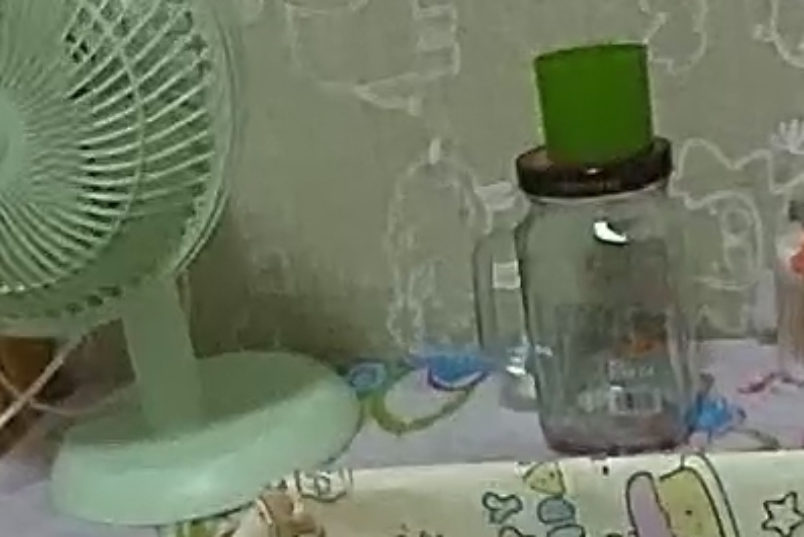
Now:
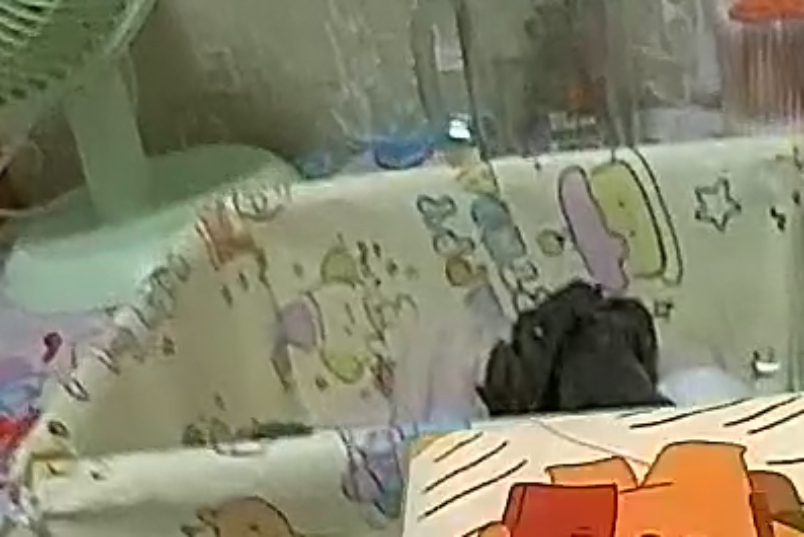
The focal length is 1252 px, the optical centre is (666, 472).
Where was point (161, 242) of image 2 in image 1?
[213, 474]
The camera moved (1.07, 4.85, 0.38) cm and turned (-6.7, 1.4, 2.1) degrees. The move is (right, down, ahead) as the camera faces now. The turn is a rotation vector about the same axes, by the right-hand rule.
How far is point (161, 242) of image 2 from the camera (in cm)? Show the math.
Same point in image 1: (213, 474)
Lens distortion: too large to triangulate
Depth ≈ 56.7 cm
